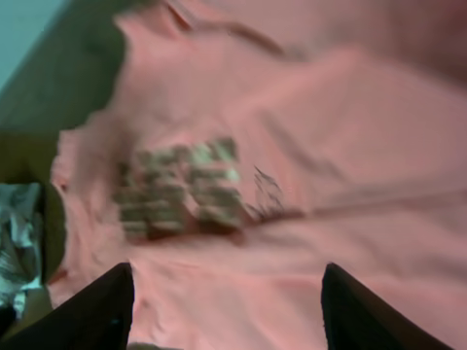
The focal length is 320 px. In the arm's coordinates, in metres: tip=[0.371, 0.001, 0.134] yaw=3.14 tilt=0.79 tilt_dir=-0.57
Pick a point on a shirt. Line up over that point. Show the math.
Shirt: at (386, 194)
Spot straight below the gripper: (370, 222)
Error right in the image ≈ 0.010 m
Error up in the image ≈ 0.019 m
Image right, in the arm's axes = (cos(yaw), sin(yaw)) = (cos(3.14), sin(3.14)) = (-1.000, 0.002)
Image up, in the arm's axes = (-sin(yaw), cos(yaw)) = (-0.002, -1.000)
Move = error right · image right + error up · image up = 0.010 · (-1.000, 0.002) + 0.019 · (-0.002, -1.000) = (-0.010, -0.019) m
Goal = tip + move = (0.371, 0.001) + (-0.010, -0.019) = (0.361, -0.018) m
Length of the move = √((-0.010)² + (-0.019)²) = 0.021 m
Lined up before the move (within 0.02 m)? 0.021 ≥ 0.02, so no
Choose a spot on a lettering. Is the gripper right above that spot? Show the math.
Lettering: at (178, 185)
Spot straight below the gripper: (370, 222)
Error right in the image ≈ -0.187 m
Error up in the image ≈ 0.015 m
Image right, in the arm's axes = (cos(yaw), sin(yaw)) = (cos(3.14), sin(3.14)) = (-1.000, 0.002)
Image up, in the arm's axes = (-sin(yaw), cos(yaw)) = (-0.002, -1.000)
Move = error right · image right + error up · image up = -0.187 · (-1.000, 0.002) + 0.015 · (-0.002, -1.000) = (0.187, -0.015) m
Goal = tip + move = (0.371, 0.001) + (0.187, -0.015) = (0.558, -0.014) m
Length of the move = √(0.187² + (-0.015)²) = 0.188 m
Lined up (within 0.02 m)? 0.188 ≥ 0.02, so no
